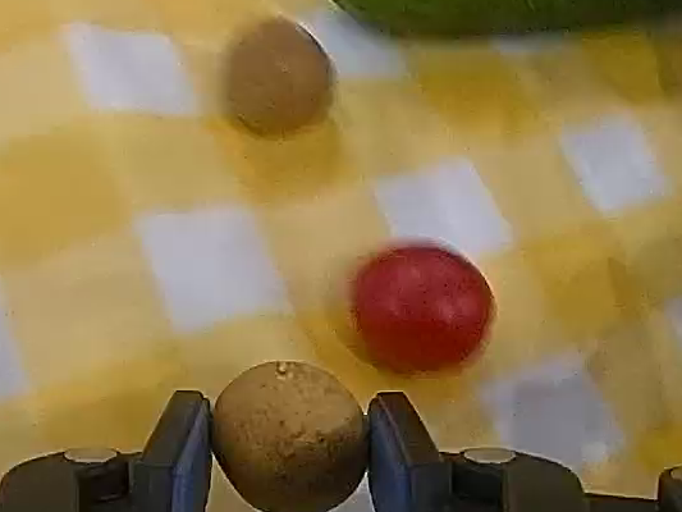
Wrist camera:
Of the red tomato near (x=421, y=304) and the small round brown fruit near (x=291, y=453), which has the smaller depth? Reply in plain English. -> Out of the red tomato near (x=421, y=304) and the small round brown fruit near (x=291, y=453), closest to the camera is the small round brown fruit.
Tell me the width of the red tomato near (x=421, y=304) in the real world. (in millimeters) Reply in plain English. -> For the red tomato near (x=421, y=304), the width is 31 millimeters.
